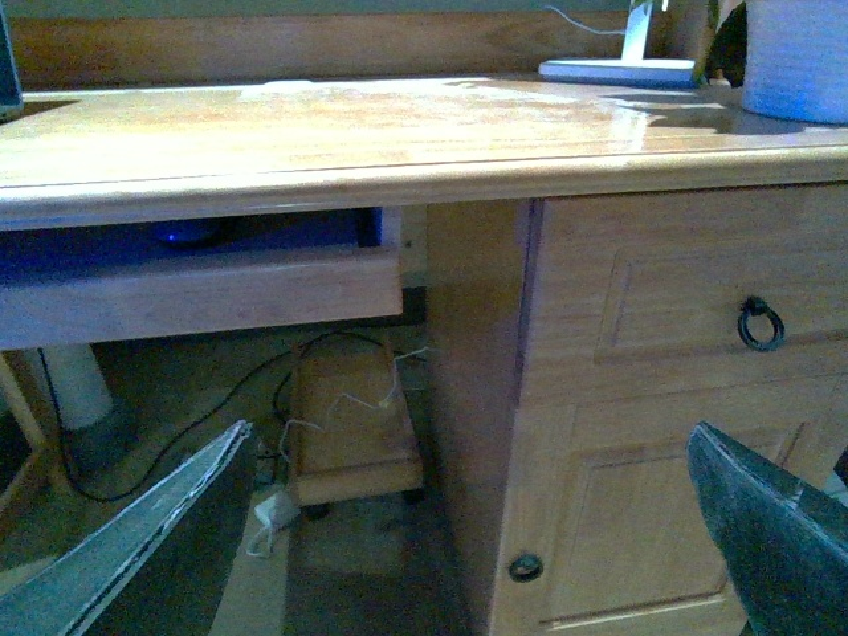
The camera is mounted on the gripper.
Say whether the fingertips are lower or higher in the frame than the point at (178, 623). higher
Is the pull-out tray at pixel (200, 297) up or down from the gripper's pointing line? down
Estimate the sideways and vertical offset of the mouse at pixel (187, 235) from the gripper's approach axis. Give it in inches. 6.4 in to the left / 2.0 in down
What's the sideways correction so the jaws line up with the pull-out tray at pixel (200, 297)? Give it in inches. 6.1 in to the left
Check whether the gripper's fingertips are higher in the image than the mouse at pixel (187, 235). no
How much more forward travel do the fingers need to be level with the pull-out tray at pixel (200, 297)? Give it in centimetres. 22.8 cm
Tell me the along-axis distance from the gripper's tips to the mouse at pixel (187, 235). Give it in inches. 9.8 in
